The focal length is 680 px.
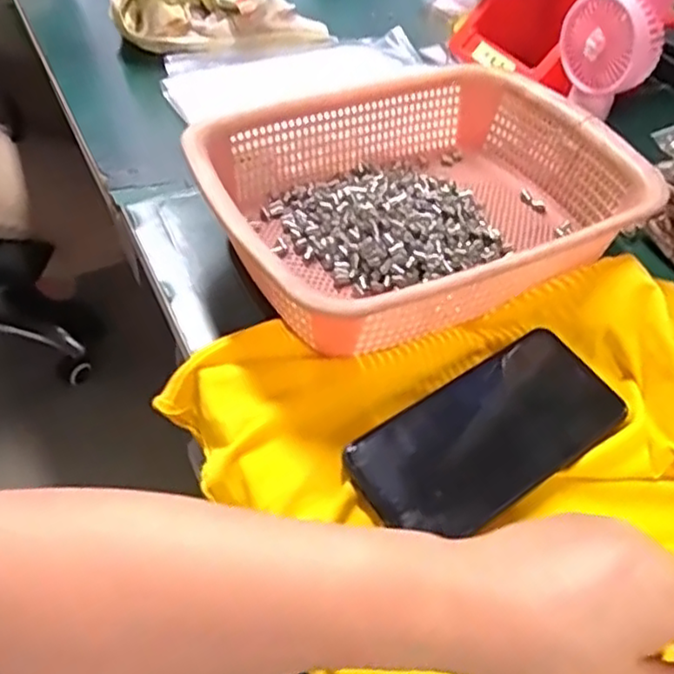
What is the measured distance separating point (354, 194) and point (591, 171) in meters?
0.178

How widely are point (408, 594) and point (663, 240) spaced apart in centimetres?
40.2

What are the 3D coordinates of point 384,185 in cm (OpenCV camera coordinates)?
(3.6, -11.5, 51.7)

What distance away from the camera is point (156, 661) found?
0.813 ft

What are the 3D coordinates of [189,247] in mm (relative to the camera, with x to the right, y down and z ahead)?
(-107, -65, 495)

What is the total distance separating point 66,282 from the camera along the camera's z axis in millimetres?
1287

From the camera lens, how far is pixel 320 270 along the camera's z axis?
0.469 metres

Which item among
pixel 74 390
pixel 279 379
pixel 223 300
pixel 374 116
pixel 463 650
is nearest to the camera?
pixel 463 650

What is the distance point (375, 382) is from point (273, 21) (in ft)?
1.527

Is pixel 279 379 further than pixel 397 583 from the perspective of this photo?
Yes

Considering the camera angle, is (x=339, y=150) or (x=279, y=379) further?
(x=339, y=150)

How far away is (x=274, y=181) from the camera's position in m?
0.531

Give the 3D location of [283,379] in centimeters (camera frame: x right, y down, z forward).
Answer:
(-3.2, 2.5, 40.6)

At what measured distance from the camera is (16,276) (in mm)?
1042

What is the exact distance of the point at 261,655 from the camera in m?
0.250

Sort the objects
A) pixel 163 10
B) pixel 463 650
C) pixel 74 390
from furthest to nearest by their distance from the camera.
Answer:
pixel 74 390 > pixel 163 10 > pixel 463 650

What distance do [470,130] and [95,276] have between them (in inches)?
35.86

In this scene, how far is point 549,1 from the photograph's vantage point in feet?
2.192

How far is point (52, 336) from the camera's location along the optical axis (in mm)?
1338

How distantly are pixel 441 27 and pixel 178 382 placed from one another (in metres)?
0.515

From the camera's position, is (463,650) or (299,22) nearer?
(463,650)

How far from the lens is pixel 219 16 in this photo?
0.691 m

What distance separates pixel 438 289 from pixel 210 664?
21.8cm
